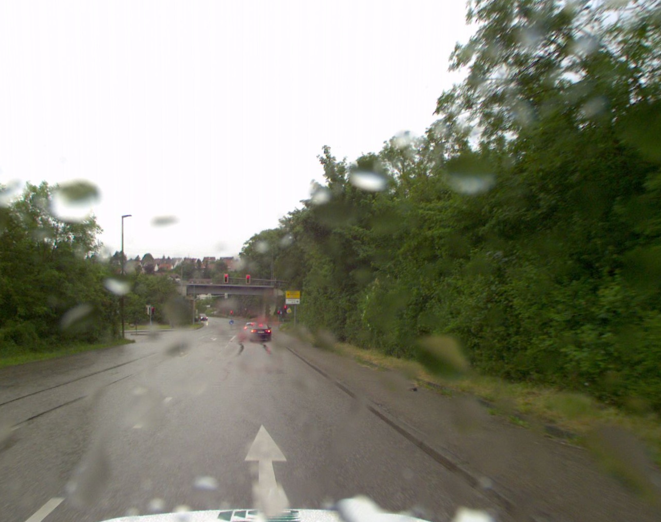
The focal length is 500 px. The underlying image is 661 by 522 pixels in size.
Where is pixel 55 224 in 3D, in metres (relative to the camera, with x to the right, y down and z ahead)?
(-13.84, -1.87, 23.36)

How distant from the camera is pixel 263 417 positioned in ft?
25.8

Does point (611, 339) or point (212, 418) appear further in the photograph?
point (611, 339)

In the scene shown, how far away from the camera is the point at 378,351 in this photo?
2148 centimetres

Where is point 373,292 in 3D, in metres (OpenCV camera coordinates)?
(1.78, 1.49, 22.97)

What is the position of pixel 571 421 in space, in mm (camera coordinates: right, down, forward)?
(3393, 2320, 7566)

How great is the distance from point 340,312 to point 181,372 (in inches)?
632

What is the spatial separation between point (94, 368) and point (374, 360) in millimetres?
10105

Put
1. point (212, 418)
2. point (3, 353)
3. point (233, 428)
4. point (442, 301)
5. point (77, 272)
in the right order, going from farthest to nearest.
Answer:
point (77, 272) → point (3, 353) → point (442, 301) → point (212, 418) → point (233, 428)

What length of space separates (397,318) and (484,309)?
6434mm

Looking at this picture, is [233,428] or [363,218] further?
[363,218]

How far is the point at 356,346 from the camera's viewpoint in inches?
993

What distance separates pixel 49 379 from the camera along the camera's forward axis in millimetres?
12277

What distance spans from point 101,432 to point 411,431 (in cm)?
426

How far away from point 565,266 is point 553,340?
5.20 feet

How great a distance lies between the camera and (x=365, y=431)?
680cm

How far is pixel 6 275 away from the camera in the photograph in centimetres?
2237

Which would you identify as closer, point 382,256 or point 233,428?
point 233,428

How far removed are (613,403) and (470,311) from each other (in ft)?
14.2

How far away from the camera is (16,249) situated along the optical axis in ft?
68.6

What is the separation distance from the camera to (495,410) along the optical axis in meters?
9.10

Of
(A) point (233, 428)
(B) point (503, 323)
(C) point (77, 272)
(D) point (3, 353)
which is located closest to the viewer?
(A) point (233, 428)

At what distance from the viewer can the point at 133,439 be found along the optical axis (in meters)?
6.04
